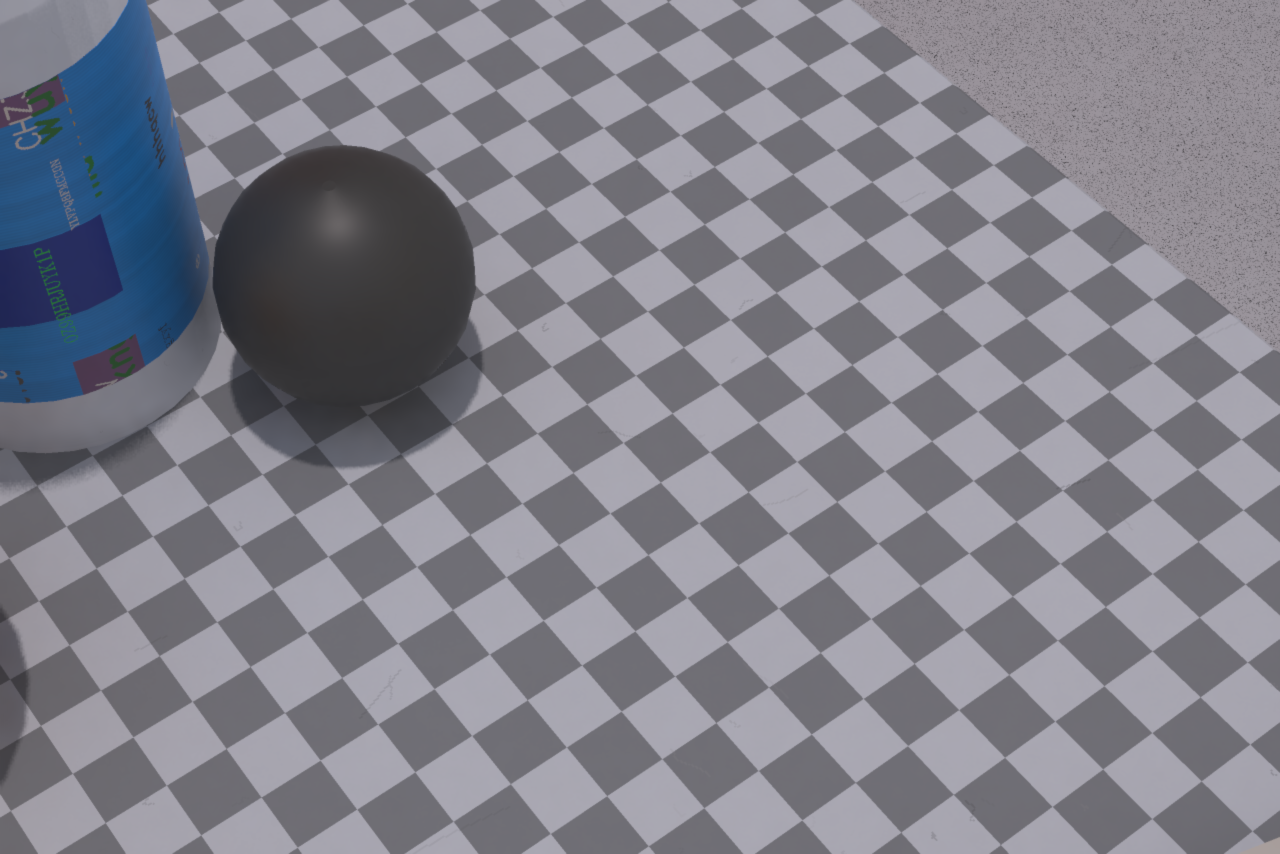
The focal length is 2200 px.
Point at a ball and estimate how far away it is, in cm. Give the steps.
Location: (344, 276)
Edge pixels: (271, 167), (417, 385)
Apparent span = √((417 - 271)² + (385 - 167)²) = 262 px
Real span ≈ 4.6 cm
Depth = focal length × real span / apparent span = 2200 × 4.6 / 262 = 38.6 cm
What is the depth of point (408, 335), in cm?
38.4
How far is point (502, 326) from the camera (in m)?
0.423
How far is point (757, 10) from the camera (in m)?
0.477
